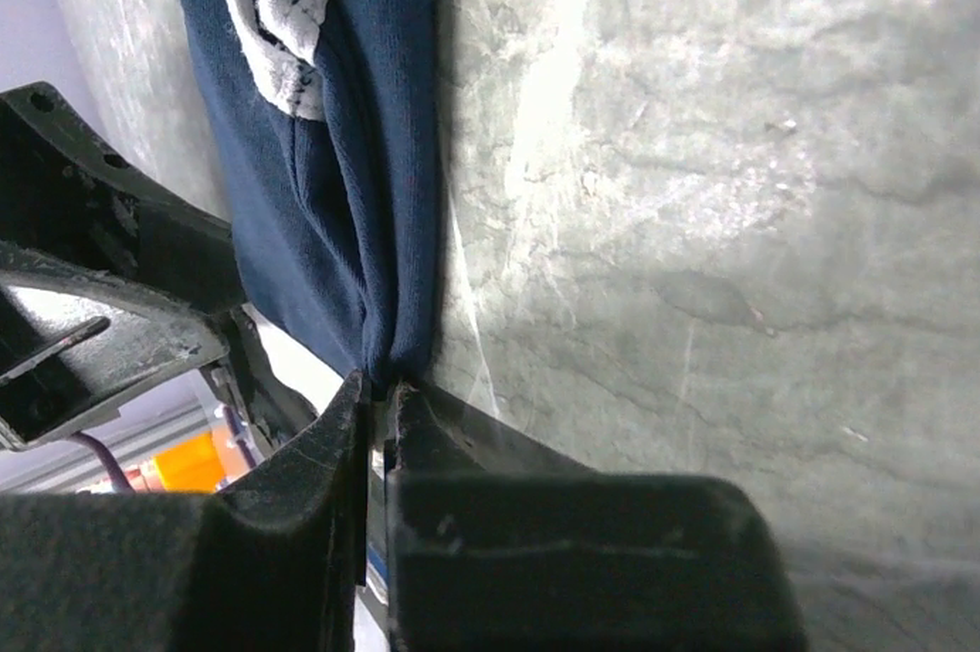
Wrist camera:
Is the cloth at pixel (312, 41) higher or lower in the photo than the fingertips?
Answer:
Higher.
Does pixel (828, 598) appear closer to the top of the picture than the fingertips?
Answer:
No.
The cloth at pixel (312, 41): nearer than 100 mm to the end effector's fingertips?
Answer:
Yes.
